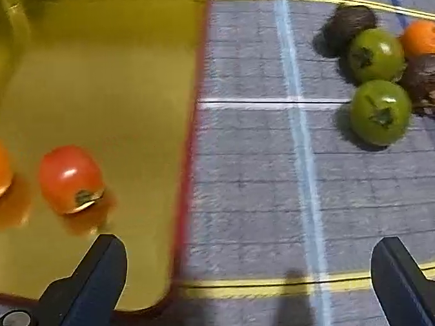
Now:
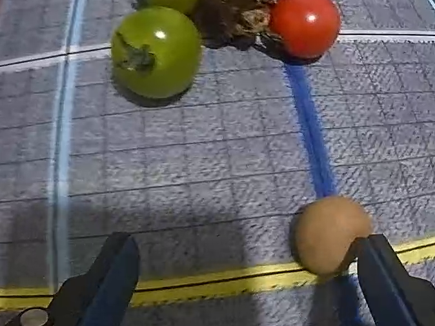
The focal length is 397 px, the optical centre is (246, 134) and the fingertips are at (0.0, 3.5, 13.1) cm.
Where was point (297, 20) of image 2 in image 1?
out of view
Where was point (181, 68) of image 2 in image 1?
[402, 126]
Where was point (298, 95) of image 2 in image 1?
out of view
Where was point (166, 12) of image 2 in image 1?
[392, 85]
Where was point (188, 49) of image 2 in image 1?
[407, 113]
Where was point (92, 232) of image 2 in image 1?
[341, 236]
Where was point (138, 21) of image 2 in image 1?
[377, 88]
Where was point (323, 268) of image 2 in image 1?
out of view
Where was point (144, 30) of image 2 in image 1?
[380, 96]
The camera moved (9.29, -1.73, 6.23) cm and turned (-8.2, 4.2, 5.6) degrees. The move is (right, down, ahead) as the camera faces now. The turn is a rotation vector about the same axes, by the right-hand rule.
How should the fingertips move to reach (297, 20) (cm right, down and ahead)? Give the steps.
In image 1: out of view, so can't triangulate
Estimated depth ≈ 16.1 cm
Right of the camera ≈ 2.1 cm
Down from the camera ≈ -4.8 cm
Offset = (right, down, depth) - fingertips = (2.1, -4.8, 16.1) - (0.0, 3.5, 13.1) = (2.1, -8.3, 3.0) cm
Is that point where the fingertips would close? no
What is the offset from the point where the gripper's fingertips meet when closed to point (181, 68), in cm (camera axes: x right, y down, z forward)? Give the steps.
In image 1: (402, 126)
Lens distortion: too large to triangulate
Estimated depth ≈ 14.5 cm
Right of the camera = (x - centre x) × depth / focal length = (181 - 246) × 14.5 / 397 = -2.4 cm
Down from the camera = (y - centre y) × depth / focal length = (68 - 134) × 14.5 / 397 = -2.4 cm
Offset = (right, down, depth) - fingertips = (-2.4, -2.4, 14.5) - (0.0, 3.5, 13.1) = (-2.4, -5.9, 1.4) cm
Is that point where the fingertips would close? no
